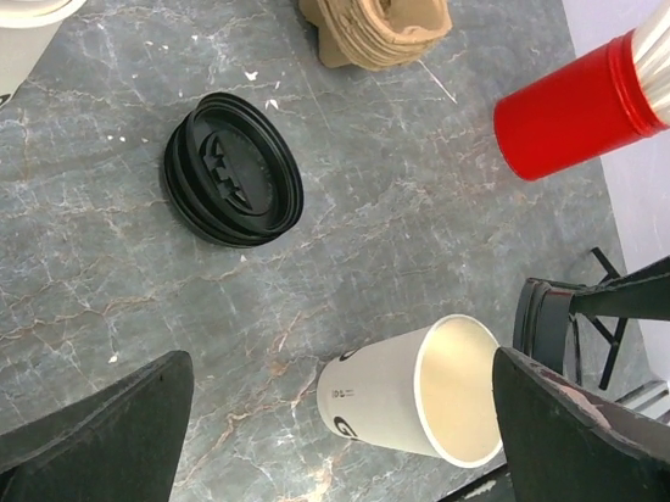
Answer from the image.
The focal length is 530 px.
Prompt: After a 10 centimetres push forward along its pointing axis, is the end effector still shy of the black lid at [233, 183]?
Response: Yes

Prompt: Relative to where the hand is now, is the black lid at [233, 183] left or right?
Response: Left

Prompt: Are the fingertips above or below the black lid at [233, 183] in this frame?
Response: Below

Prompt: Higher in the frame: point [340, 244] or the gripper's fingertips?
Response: Point [340, 244]

